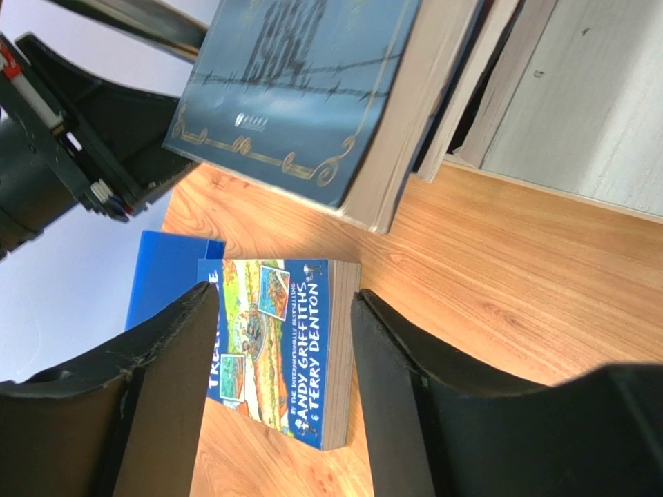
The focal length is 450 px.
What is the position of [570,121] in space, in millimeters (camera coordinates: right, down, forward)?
(91, -49, 181)

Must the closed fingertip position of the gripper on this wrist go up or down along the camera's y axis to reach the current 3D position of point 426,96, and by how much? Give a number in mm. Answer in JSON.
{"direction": "up", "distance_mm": 62}

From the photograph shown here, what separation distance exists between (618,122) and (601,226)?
71 millimetres

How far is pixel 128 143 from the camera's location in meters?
0.231

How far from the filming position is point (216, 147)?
182 mm

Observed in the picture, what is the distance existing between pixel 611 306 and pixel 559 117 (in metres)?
0.094

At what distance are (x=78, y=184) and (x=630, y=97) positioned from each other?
0.759 ft

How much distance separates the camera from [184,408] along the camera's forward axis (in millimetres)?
106

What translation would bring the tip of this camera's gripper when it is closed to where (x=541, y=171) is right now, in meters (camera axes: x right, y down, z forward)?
(0.100, -0.047, 0.037)

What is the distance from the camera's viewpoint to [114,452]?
64mm

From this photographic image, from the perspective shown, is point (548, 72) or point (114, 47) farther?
point (114, 47)

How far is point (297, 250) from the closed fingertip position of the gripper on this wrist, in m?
0.237

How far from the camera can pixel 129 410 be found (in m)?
0.070

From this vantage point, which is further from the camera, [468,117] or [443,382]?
[468,117]

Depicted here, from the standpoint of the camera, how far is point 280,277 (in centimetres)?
34.7

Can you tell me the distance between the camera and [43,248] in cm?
58.4

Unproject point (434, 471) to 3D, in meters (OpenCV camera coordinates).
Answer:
(0.015, 0.032, 0.065)

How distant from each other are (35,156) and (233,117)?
0.109 metres

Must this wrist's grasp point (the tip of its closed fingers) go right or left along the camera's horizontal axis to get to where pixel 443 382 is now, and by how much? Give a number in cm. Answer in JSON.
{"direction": "right", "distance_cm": 3.5}

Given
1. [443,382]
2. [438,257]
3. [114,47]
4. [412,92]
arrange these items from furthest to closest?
[114,47]
[438,257]
[412,92]
[443,382]

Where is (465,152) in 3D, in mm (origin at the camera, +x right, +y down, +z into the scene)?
(56, -40, 194)

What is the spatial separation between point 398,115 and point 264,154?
5.1cm

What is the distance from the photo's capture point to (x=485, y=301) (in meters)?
0.260

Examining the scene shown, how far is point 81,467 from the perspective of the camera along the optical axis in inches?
2.24

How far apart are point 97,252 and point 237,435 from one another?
387mm

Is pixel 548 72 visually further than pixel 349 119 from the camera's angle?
Yes

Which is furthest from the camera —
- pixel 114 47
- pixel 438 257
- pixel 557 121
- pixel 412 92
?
pixel 114 47
